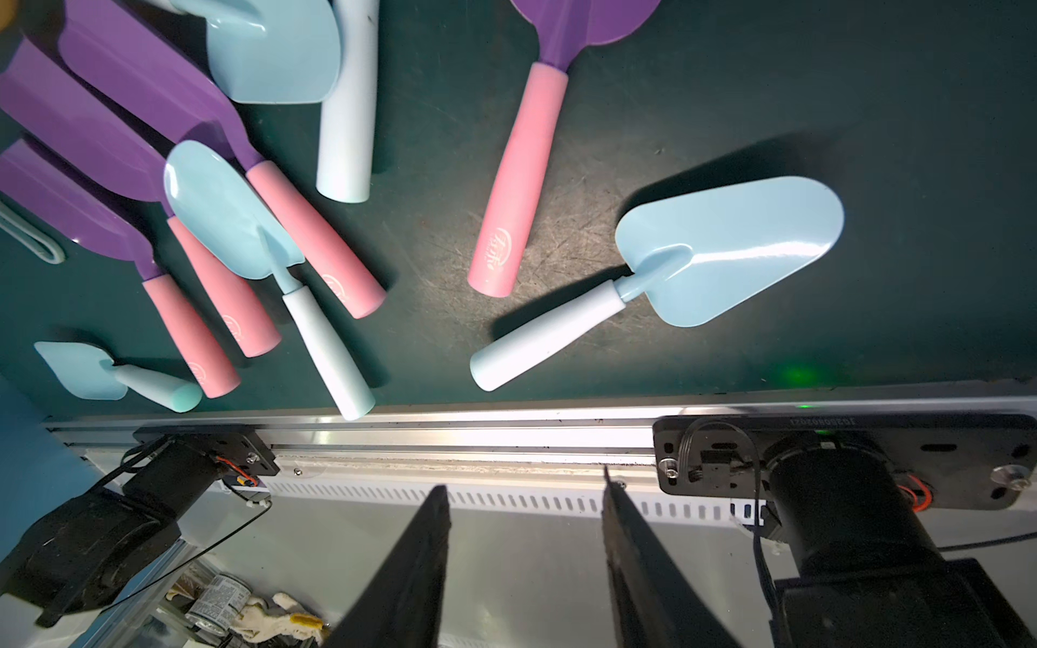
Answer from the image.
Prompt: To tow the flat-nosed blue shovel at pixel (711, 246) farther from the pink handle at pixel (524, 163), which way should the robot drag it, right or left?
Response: right

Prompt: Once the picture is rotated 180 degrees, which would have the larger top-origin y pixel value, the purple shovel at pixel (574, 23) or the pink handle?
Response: the purple shovel

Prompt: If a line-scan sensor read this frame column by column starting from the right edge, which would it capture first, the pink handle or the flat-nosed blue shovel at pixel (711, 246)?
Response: the flat-nosed blue shovel

